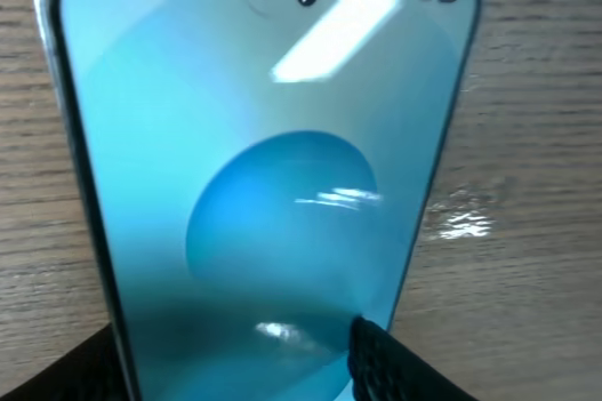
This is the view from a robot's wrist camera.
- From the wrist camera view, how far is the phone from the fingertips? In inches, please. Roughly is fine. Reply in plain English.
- Measured at the fingertips, my distance to the phone is 2 inches.
